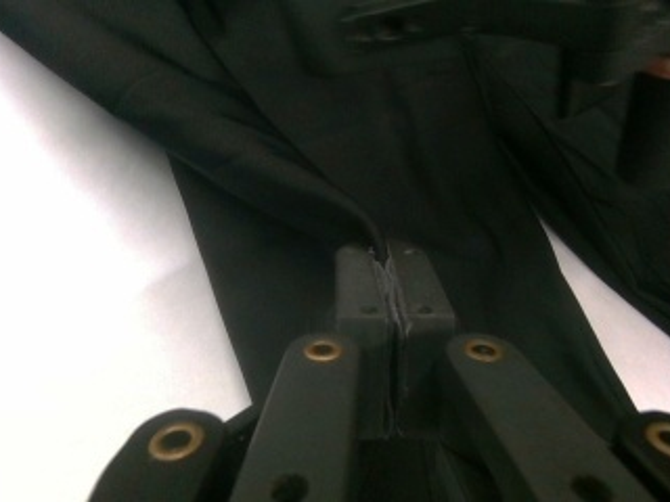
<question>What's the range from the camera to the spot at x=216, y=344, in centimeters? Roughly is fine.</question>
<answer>13 cm.</answer>
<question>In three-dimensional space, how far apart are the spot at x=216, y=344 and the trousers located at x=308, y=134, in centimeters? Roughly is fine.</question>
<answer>9 cm.</answer>
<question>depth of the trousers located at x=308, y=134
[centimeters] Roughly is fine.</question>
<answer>17 cm.</answer>
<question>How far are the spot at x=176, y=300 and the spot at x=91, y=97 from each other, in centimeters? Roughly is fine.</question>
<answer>8 cm.</answer>
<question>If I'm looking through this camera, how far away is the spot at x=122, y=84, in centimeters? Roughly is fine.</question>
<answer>15 cm.</answer>
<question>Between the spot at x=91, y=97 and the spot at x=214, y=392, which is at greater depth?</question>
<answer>The spot at x=91, y=97.</answer>
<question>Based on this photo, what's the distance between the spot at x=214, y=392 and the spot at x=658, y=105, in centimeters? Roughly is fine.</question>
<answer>16 cm.</answer>
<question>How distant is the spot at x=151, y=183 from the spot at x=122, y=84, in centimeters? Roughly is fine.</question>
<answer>3 cm.</answer>
